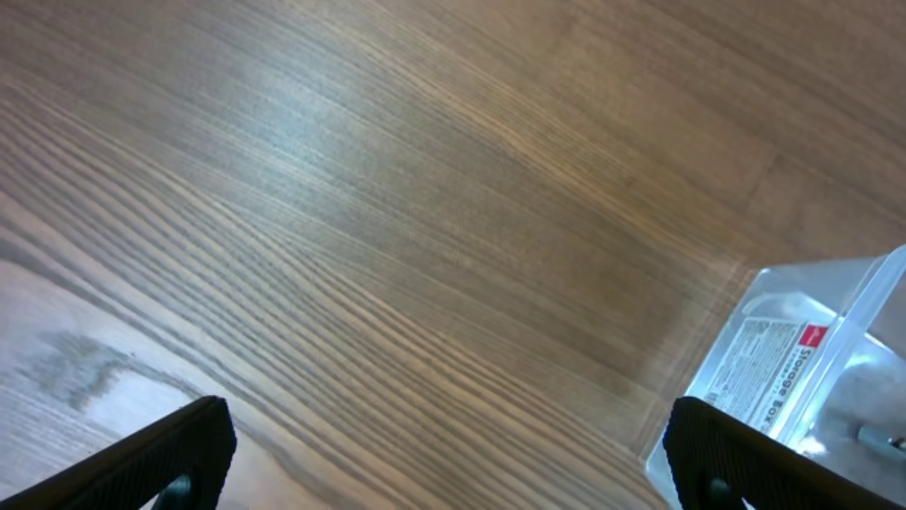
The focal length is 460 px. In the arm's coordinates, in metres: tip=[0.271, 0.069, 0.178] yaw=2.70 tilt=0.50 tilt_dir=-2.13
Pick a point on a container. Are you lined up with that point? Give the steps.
Container: pixel (800, 373)
Where the gripper would land: (432, 321)
Error right in the image ~ 0.173 m
Error up in the image ~ -0.015 m
Image right, in the arm's axes = (cos(yaw), sin(yaw)) = (cos(2.70), sin(2.70)) = (-0.904, 0.427)
Image up, in the arm's axes = (-sin(yaw), cos(yaw)) = (-0.427, -0.904)
Move = error right * image right + error up * image up = 0.173 * (-0.904, 0.427) + (-0.015) * (-0.427, -0.904) = (-0.150, 0.087) m
New position = tip + move = (0.271, 0.069) + (-0.150, 0.087) = (0.121, 0.156) m
Distance to move = sqrt((-0.150)**2 + 0.087**2) = 0.173 m
Lined up (within 0.02 m)? 0.173 >= 0.02, so no
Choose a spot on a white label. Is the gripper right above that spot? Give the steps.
White label: pixel (766, 360)
Where the gripper would land: (432, 321)
Error right in the image ~ 0.178 m
Error up in the image ~ -0.013 m
Image right, in the arm's axes = (cos(yaw), sin(yaw)) = (cos(2.70), sin(2.70)) = (-0.904, 0.427)
Image up, in the arm's axes = (-sin(yaw), cos(yaw)) = (-0.427, -0.904)
Move = error right * image right + error up * image up = 0.178 * (-0.904, 0.427) + (-0.013) * (-0.427, -0.904) = (-0.155, 0.088) m
New position = tip + move = (0.271, 0.069) + (-0.155, 0.088) = (0.116, 0.157) m
Distance to move = sqrt((-0.155)**2 + 0.088**2) = 0.178 m
Lined up (within 0.02 m)? 0.178 >= 0.02, so no
